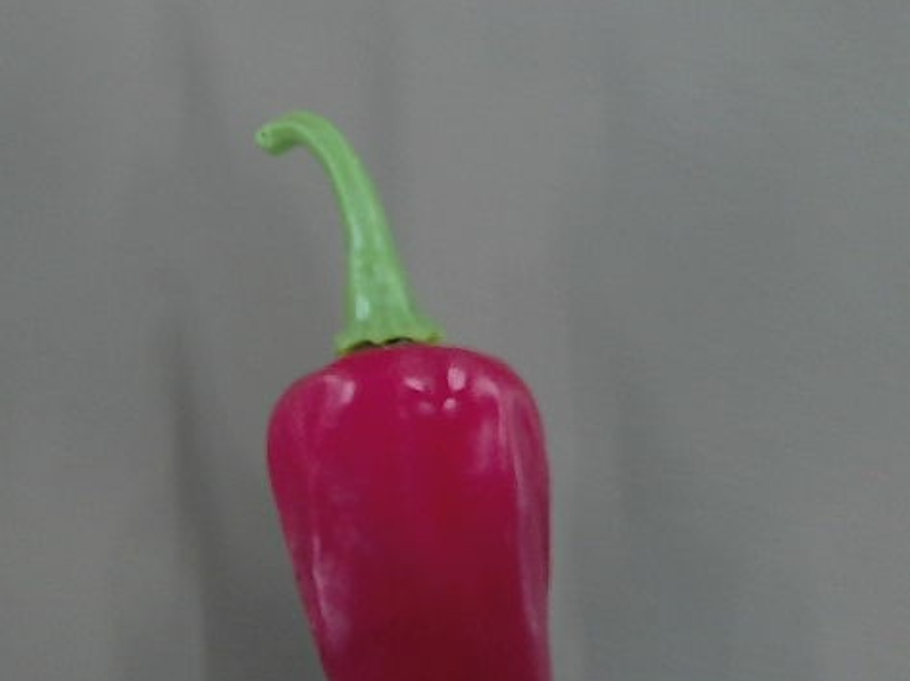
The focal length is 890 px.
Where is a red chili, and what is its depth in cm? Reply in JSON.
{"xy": [408, 460], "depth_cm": 12.0}
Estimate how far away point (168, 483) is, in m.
0.216
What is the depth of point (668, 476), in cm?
21.9
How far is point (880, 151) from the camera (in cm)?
22.8
